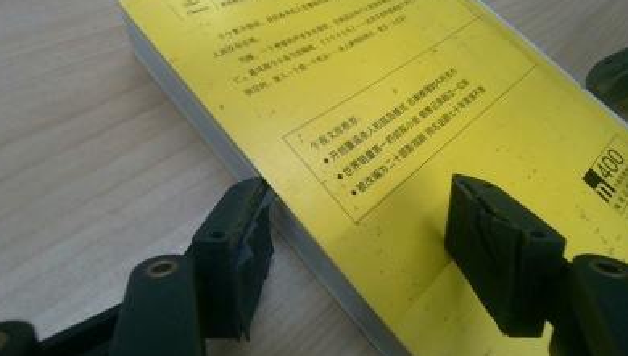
Looking at this photo, what's the depth of the cover seen at [367, 86] (cm)?
11.0
Looking at this photo, what's the depth of the point at [308, 23] (cm)?
12.0
Looking at this photo, what's the depth of the point at [414, 269] (cm)?
8.6
Looking at this photo, what's the depth of the point at [562, 287] (cm)?
6.4
Looking at this photo, what's the depth of the point at [53, 232] (cm)?
10.2
Looking at this photo, what's the depth of the point at [4, 229] (cm)?
10.0
Where along the depth axis is the point at [461, 287], counting from the camera (cm)?
8.7
